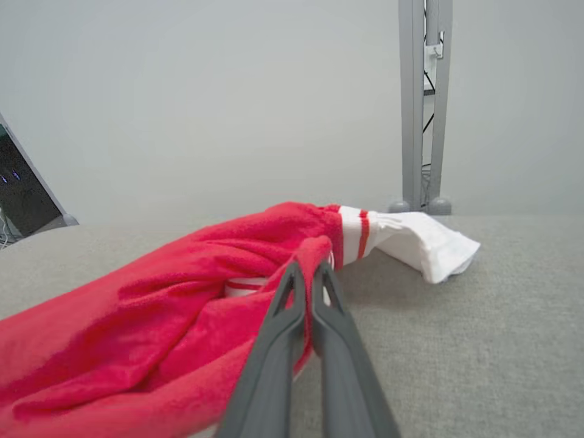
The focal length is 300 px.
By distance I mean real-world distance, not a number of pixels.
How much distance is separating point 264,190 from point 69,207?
2.119ft

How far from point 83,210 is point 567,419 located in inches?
41.01

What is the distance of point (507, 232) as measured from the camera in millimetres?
240

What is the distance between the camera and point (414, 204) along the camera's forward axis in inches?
21.71

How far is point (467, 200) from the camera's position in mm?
521

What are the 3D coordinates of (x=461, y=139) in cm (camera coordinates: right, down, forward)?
(27.1, -12.7, 47.1)

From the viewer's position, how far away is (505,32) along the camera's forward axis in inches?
15.05

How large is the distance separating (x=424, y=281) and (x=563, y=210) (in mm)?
453

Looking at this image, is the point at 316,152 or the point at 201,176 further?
the point at 201,176

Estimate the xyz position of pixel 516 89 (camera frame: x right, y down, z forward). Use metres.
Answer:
(0.320, -0.184, 0.411)

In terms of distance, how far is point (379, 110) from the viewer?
48.0 cm

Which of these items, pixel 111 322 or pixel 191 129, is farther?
pixel 191 129

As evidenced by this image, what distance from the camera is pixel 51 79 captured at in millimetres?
648

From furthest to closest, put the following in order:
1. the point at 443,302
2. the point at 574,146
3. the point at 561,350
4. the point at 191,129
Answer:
1. the point at 191,129
2. the point at 574,146
3. the point at 443,302
4. the point at 561,350

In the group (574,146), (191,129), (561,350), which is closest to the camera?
(561,350)

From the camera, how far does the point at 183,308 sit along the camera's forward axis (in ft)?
0.502

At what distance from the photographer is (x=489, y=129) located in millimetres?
450

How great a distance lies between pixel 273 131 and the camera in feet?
1.826

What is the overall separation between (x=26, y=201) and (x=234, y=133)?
1.442 m

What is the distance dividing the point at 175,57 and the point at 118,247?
0.371 meters

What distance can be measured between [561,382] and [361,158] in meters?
0.441

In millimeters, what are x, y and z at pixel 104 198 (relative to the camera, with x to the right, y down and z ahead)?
(-497, -55, 813)

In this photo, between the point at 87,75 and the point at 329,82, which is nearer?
the point at 329,82
